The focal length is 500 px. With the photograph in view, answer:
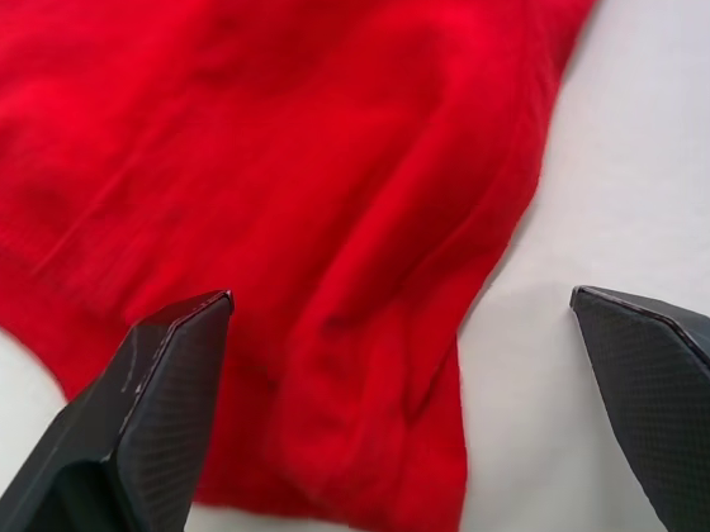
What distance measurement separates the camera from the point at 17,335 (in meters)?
0.112

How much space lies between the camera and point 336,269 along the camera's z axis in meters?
0.099

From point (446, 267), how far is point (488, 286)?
1.3cm

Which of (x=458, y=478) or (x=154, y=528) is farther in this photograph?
(x=458, y=478)

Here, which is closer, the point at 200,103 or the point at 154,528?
the point at 154,528

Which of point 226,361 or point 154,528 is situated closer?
point 154,528

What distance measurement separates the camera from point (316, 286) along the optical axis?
0.100 metres

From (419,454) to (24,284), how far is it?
0.097 m

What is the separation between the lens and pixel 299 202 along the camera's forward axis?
0.109 meters

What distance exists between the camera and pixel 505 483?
100 millimetres

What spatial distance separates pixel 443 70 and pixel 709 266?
0.222ft

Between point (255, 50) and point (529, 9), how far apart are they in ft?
0.195

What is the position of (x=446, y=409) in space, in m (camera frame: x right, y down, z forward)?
(0.017, 0.027, 0.093)

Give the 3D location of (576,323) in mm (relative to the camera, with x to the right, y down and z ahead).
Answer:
(47, 12, 106)

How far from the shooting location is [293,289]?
3.93 inches

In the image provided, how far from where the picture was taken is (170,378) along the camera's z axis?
0.069m

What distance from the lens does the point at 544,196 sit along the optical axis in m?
0.111

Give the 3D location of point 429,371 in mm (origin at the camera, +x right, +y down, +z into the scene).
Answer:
(14, 20, 94)

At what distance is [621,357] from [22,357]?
0.139m

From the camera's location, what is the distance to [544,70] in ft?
0.330

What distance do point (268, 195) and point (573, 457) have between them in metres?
0.083
